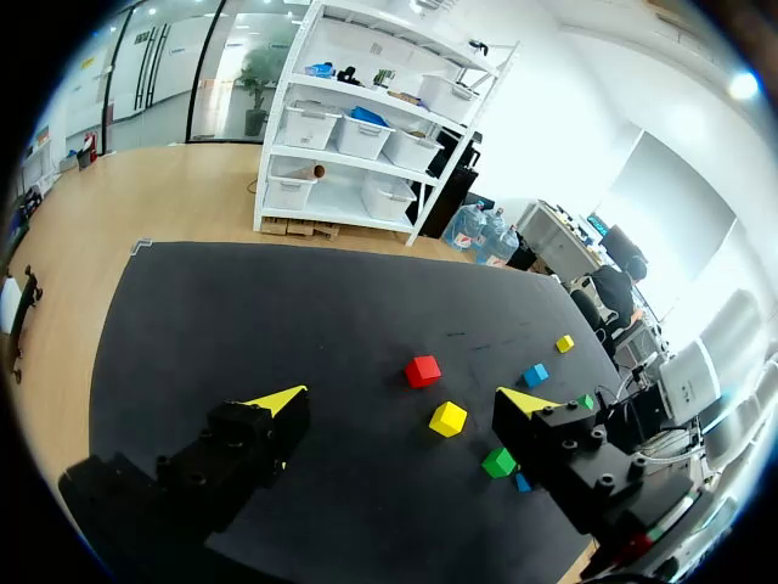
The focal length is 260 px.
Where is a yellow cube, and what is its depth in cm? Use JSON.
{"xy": [446, 422], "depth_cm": 26.2}
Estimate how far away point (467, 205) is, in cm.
211.9
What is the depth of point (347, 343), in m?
0.313
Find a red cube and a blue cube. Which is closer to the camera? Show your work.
Red cube: at (422, 371), depth: about 29.8 cm
Blue cube: at (536, 374), depth: about 38.3 cm
Compare the depths: 29.8 < 38.3
Closer to the camera: red cube
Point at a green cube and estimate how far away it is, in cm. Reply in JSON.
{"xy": [499, 462], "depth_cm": 24.5}
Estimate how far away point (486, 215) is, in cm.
202.0
